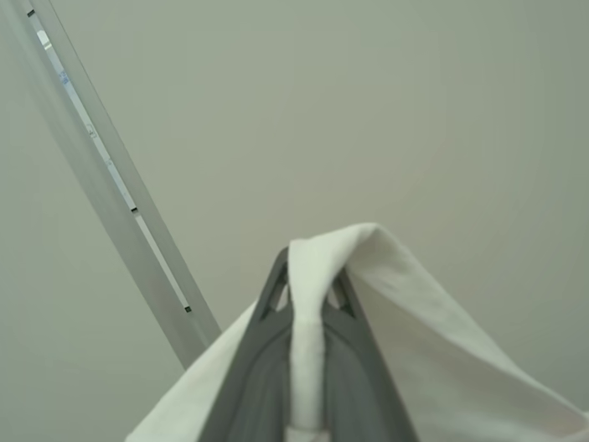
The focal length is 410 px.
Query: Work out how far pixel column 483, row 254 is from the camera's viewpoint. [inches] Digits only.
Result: 17.6
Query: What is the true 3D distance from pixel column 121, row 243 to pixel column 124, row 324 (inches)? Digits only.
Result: 4.5
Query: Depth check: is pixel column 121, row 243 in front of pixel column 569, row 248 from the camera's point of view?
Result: No.
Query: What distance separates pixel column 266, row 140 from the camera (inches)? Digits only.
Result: 18.6
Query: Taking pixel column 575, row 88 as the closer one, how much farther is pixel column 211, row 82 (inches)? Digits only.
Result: 3.2
